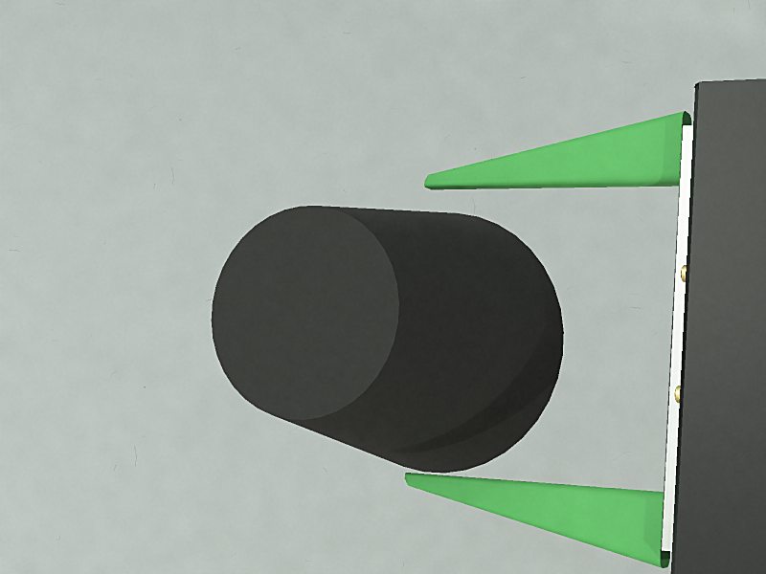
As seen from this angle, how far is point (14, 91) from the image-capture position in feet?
6.183

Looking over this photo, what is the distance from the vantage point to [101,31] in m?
1.940

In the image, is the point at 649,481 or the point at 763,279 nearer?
the point at 763,279

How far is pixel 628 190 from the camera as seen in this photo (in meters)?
1.906

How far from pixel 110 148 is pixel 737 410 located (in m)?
1.491

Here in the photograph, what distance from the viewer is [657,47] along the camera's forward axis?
2.017m

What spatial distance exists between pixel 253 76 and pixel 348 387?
4.944 ft

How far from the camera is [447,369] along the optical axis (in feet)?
1.570

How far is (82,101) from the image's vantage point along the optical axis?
1887 mm

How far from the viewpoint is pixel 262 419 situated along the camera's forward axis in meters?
1.713

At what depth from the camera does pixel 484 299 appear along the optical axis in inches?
19.41

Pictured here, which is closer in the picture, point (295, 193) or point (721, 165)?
point (721, 165)

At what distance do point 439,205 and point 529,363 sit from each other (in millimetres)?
1359

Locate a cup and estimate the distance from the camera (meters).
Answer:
(392, 331), 0.454 meters

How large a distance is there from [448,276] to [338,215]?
3.9cm

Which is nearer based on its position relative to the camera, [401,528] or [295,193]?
[401,528]

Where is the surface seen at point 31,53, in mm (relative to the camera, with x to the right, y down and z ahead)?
(-417, -277, 1914)

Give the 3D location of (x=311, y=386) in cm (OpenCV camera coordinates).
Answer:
(-2.0, 2.8, 46.3)
